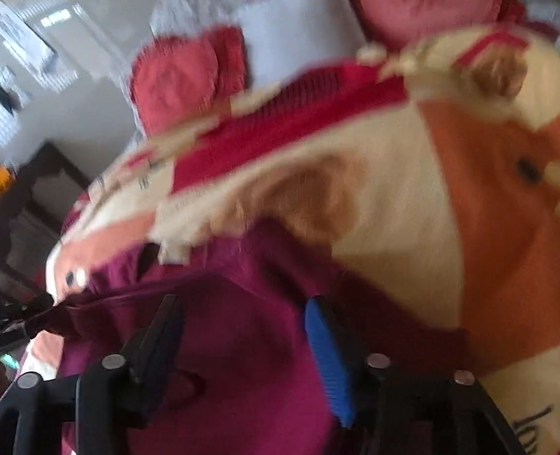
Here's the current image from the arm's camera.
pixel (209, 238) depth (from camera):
26.6 cm.
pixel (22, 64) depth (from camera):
99.4 cm.
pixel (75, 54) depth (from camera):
103.8 cm.
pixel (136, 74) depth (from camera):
79.2 cm.
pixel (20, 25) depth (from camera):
81.1 cm.
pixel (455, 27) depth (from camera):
43.5 cm.
